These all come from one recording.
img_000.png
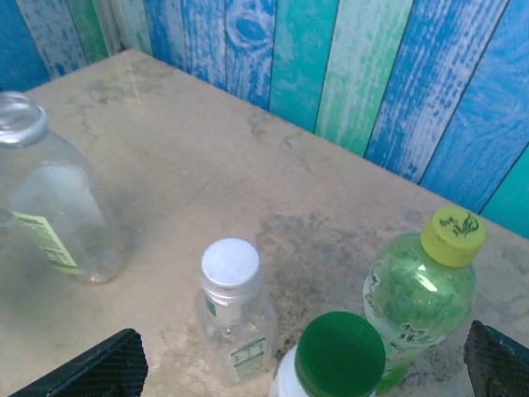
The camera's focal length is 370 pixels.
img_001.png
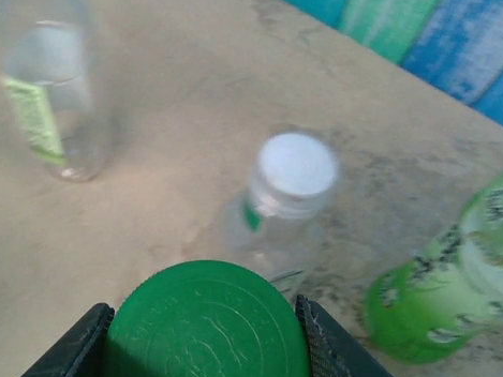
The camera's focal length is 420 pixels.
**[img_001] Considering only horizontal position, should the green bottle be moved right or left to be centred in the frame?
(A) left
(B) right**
(A)

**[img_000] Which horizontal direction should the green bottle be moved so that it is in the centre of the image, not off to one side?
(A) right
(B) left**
(B)

